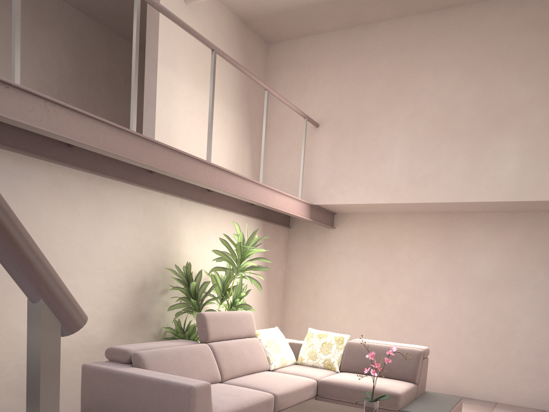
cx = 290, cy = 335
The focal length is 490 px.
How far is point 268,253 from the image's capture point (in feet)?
21.7

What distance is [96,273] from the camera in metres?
4.18

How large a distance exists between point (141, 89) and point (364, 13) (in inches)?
124

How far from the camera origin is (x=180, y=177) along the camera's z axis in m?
3.92

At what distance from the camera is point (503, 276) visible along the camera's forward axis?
18.7 ft

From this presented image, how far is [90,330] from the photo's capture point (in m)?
4.19

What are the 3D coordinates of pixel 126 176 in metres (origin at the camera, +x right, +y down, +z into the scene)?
(-1.46, -1.42, 4.33)

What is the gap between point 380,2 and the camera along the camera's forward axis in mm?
5146

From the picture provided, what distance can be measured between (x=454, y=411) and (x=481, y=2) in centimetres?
420

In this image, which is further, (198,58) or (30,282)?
(198,58)

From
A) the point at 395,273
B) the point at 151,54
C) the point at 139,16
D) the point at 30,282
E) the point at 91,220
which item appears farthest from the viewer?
the point at 395,273

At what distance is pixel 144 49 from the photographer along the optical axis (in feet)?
21.7

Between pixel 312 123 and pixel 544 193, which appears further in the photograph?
pixel 312 123

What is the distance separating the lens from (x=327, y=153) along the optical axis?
592cm

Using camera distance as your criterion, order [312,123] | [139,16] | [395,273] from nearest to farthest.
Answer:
[139,16]
[312,123]
[395,273]

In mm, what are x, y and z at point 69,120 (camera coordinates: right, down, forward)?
(-1377, -1342, 3027)

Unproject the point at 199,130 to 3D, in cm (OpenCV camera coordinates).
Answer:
(-99, -223, 526)

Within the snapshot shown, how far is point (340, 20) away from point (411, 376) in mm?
4133

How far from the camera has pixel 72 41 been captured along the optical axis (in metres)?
5.71

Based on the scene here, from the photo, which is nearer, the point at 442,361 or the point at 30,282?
the point at 30,282

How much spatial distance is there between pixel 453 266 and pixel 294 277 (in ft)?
7.28

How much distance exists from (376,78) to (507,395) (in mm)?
3992

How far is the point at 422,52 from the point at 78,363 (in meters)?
4.81
